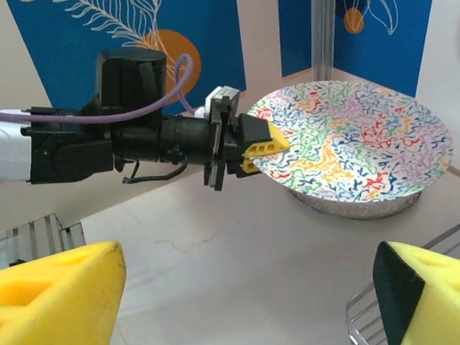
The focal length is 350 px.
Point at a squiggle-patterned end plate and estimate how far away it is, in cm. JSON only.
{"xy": [368, 148], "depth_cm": 41.9}
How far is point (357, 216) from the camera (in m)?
0.62
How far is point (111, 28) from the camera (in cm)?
64.1
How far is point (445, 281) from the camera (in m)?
0.07
